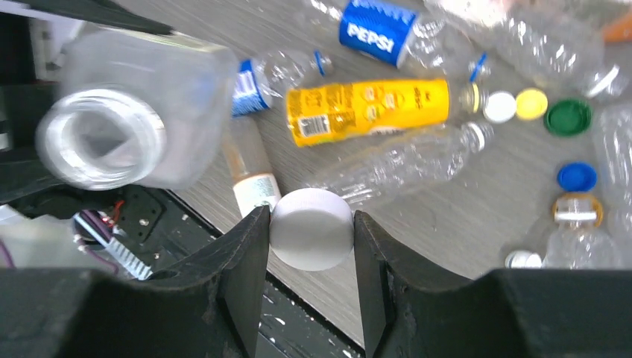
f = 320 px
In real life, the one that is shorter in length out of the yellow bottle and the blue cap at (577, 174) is the blue cap.
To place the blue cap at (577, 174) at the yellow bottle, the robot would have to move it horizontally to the left in the image.
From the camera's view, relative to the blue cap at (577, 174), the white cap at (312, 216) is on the left.
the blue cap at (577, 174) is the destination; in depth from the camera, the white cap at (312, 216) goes farther
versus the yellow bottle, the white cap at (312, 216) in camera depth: closer
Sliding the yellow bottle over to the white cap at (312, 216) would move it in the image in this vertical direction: down.
